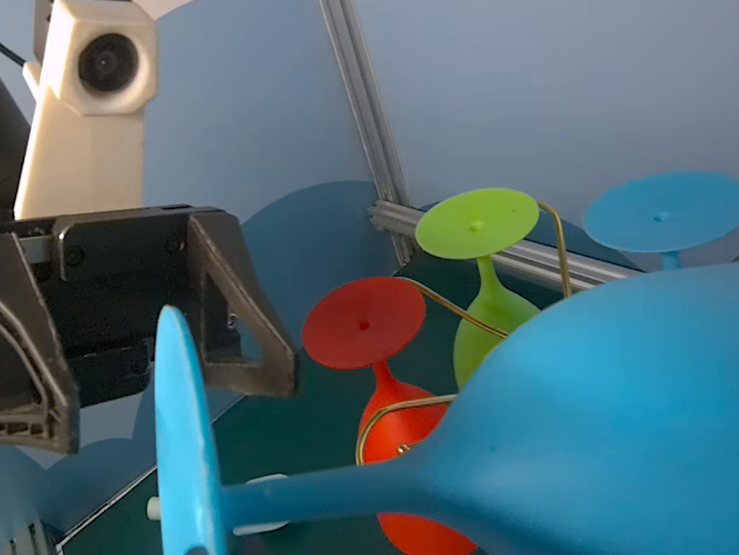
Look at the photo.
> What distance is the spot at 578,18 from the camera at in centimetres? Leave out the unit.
64.4
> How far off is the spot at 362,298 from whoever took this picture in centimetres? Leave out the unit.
38.2
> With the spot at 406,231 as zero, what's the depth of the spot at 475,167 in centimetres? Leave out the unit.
-14.2
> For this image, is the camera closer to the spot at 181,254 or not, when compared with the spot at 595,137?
Yes.
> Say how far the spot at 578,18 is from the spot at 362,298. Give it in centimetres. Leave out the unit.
42.0
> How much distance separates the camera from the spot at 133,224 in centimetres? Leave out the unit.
19.1
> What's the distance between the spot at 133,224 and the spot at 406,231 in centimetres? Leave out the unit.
82.9
